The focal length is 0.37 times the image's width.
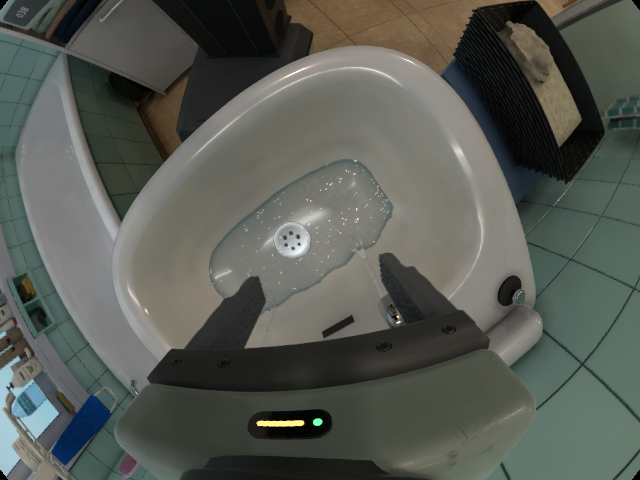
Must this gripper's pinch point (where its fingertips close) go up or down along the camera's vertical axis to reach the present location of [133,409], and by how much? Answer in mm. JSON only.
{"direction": "down", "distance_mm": 18}

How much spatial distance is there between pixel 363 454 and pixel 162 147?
4.562 ft

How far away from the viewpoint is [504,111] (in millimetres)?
345

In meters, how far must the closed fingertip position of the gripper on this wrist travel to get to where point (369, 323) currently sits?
0.140

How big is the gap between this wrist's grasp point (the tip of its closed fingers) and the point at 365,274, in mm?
176

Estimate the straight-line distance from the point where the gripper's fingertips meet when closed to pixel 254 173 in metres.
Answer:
0.187

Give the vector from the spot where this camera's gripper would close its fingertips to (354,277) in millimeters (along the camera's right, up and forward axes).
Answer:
(52, -26, 170)

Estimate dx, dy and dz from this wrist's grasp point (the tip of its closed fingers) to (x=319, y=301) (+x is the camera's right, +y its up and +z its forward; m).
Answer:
(-0.001, -0.064, 0.176)

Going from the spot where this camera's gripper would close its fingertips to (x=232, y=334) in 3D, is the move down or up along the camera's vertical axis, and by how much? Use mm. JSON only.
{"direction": "down", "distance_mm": 21}

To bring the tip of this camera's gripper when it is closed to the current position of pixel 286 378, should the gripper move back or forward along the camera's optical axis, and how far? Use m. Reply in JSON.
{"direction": "back", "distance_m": 0.127}

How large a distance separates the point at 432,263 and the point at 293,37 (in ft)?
3.008

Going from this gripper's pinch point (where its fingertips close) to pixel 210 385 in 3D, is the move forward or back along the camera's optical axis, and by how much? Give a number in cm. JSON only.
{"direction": "back", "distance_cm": 12.8}

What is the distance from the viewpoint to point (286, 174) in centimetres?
32.8

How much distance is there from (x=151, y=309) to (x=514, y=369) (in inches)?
20.73

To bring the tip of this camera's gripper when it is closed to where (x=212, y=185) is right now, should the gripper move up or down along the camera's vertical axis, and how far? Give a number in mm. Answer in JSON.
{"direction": "up", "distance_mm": 98}

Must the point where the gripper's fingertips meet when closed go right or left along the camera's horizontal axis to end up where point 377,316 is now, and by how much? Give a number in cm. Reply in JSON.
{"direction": "right", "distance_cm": 7.3}

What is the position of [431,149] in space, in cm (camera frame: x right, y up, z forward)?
(12.3, 10.0, 23.0)

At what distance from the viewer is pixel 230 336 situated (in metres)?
0.115

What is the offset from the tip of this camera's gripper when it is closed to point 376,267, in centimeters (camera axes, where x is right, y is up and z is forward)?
(8.3, -0.9, 15.7)

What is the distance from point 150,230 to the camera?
252 mm
